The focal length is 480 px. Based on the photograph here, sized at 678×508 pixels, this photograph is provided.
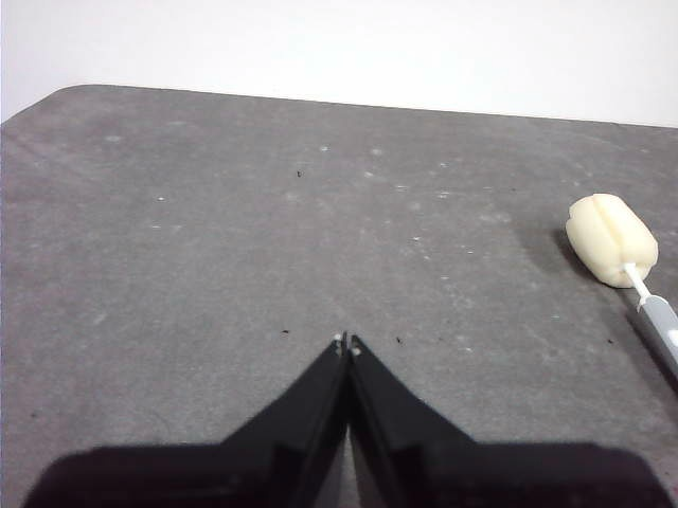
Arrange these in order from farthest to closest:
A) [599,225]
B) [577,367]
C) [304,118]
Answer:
[304,118], [599,225], [577,367]

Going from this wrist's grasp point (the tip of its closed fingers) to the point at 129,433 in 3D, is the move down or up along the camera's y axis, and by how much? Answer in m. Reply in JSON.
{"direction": "down", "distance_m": 0.059}

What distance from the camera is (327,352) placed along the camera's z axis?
0.119 m

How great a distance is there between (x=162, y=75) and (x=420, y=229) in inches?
18.62

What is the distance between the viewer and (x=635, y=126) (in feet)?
2.480

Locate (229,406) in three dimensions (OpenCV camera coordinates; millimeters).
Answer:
(-61, 79, 251)

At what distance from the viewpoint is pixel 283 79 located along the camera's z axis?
694 millimetres

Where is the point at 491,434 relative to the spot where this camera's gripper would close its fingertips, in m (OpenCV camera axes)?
(0.076, 0.068, 0.121)

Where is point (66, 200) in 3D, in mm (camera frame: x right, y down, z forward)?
(-237, -46, 408)

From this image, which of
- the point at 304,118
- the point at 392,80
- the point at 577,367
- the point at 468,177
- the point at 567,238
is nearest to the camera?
the point at 577,367

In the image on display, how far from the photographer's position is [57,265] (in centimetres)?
33.5

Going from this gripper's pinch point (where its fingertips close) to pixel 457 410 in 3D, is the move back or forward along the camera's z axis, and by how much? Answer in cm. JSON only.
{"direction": "forward", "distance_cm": 13.2}

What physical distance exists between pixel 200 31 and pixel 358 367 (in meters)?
0.666

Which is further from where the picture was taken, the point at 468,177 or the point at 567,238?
the point at 468,177

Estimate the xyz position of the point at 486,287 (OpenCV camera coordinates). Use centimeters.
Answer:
(10.6, 2.5, 36.4)

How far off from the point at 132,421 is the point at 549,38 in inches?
27.85

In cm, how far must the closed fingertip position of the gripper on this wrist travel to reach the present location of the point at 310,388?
3.5

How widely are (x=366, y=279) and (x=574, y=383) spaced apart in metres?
0.151

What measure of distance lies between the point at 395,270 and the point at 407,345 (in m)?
0.082

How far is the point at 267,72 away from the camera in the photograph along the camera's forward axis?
0.687 meters

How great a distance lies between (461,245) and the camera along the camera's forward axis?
41.2 centimetres

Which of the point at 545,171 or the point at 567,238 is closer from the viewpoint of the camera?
the point at 567,238

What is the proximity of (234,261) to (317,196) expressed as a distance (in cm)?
13.2

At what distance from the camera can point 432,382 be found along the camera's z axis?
0.280 m

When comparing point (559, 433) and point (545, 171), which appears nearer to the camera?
point (559, 433)

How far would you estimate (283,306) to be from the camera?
12.65 inches

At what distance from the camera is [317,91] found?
2.315 feet
